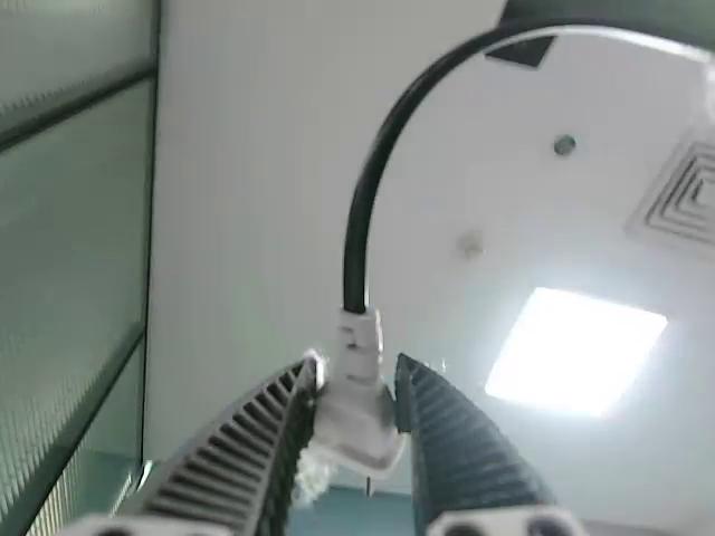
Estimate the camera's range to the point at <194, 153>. 993 millimeters
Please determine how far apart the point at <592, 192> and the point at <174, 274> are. 889 millimeters
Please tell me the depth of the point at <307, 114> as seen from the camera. 952 millimeters
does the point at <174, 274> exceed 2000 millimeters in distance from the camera nope
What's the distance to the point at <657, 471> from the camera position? 1407 millimeters
